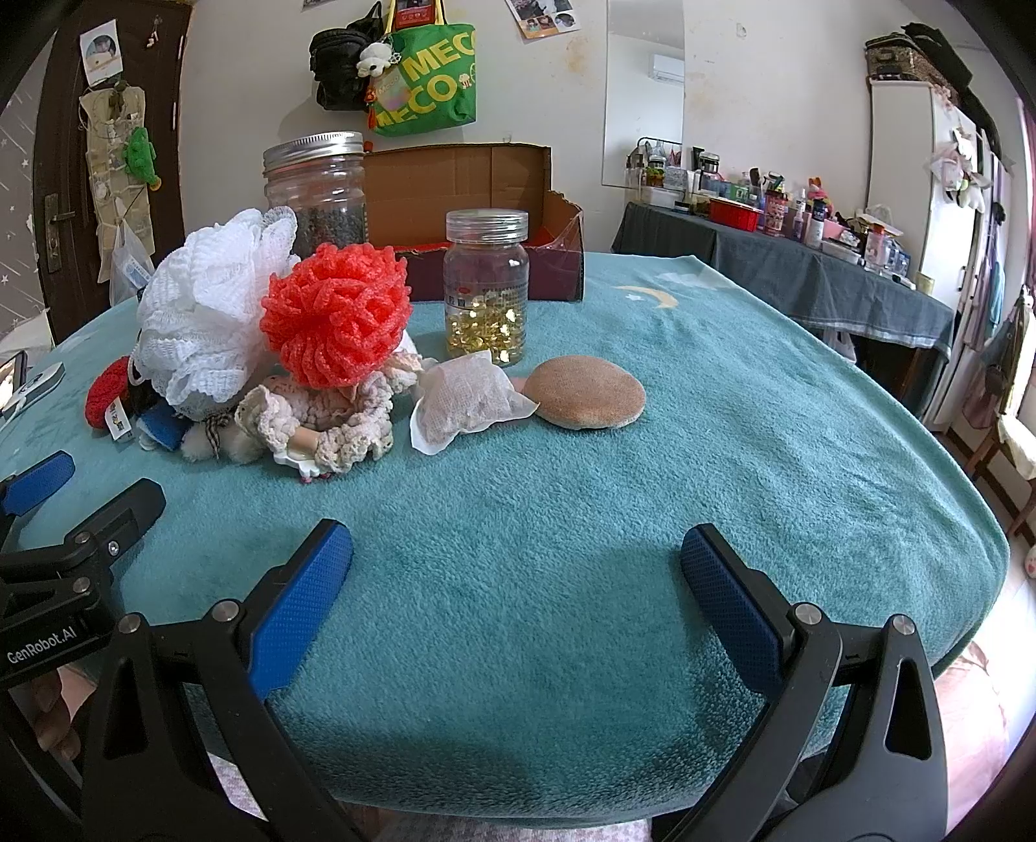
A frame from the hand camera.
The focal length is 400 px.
- If the robot shifts sideways to the camera's right, does it go toward or away from the crocheted doll?
- away from
- Which side should I shove the crocheted doll from, left or right, so it slides out of the frame across the closer side edge?
- right
